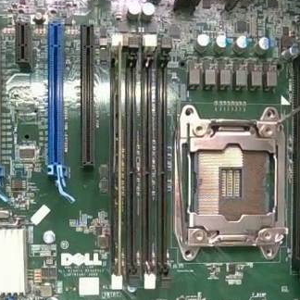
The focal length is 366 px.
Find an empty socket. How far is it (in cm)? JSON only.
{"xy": [228, 183], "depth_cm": 24.3}
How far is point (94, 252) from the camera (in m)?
0.241
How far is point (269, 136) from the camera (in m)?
0.241
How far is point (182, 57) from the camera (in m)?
0.242
